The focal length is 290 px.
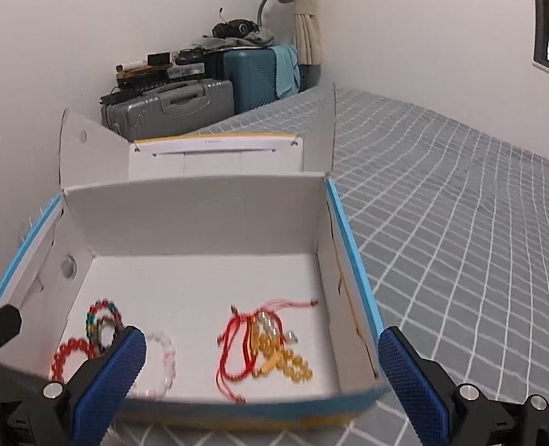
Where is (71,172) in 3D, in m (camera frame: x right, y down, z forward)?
(-0.274, -0.076, 0.318)

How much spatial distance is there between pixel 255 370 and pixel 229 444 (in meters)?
0.079

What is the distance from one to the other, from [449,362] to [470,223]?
355 mm

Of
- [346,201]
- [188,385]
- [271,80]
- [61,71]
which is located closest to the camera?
[188,385]

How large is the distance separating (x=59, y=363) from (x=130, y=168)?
396mm

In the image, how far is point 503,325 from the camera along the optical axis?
0.925 feet

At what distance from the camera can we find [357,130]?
884 millimetres

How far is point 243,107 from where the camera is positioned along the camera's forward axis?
41.78 inches

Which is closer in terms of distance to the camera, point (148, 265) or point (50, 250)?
point (50, 250)

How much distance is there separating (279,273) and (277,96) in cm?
101.6

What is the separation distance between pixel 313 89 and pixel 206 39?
1.725 ft

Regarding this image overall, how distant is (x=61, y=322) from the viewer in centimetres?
26.7

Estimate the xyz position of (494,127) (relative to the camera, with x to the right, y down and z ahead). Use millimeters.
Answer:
(889, -413, 873)

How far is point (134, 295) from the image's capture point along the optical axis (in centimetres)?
31.9

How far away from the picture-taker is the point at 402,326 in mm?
294

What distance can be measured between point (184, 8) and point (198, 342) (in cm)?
122.7

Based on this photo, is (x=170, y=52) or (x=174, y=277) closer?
(x=174, y=277)

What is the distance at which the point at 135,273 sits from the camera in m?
0.346

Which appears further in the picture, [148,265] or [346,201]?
[346,201]

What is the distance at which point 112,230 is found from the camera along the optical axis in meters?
0.341

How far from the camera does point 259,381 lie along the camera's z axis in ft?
0.799

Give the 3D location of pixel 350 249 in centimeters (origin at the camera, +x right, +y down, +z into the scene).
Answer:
(6.2, 2.1, 22.8)

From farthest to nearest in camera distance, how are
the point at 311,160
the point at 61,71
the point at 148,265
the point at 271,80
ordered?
the point at 271,80, the point at 61,71, the point at 311,160, the point at 148,265
